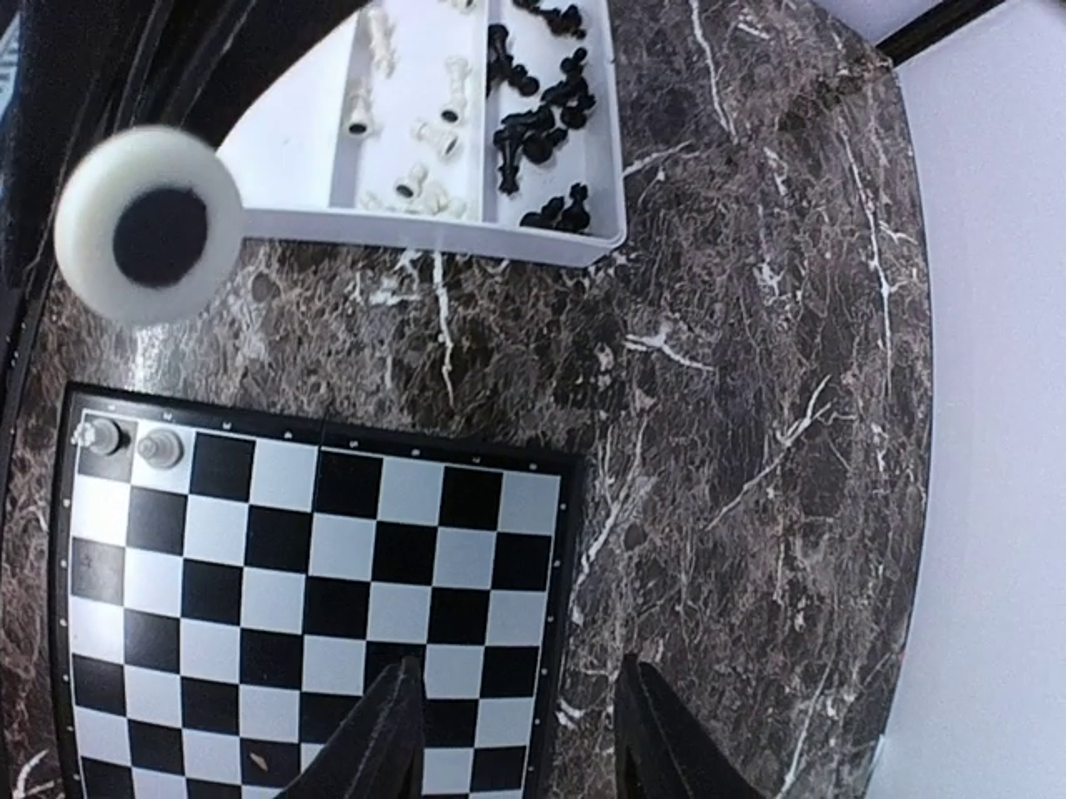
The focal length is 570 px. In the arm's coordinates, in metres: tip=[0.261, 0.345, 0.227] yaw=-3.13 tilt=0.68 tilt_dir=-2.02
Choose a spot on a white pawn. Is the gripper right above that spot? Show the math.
White pawn: pixel (442, 140)
Where the gripper would land: (391, 559)
Gap right in the image ≈ 0.019 m
Gap up in the image ≈ 0.235 m
Image right, in the arm's axes = (cos(yaw), sin(yaw)) = (cos(-3.13), sin(-3.13)) = (-1.000, -0.012)
Image up, in the arm's axes = (-sin(yaw), cos(yaw)) = (0.012, -1.000)
Move = gap right * image right + gap up * image up = 0.019 * (-1.000, -0.012) + 0.235 * (0.012, -1.000) = (-0.016, -0.235) m
New position = tip + move = (0.261, 0.345) + (-0.016, -0.235) = (0.245, 0.110) m
Length of the move = sqrt((-0.016)^2 + (-0.235)^2) = 0.236 m
Lined up (within 0.02 m)? 0.236 >= 0.02, so no
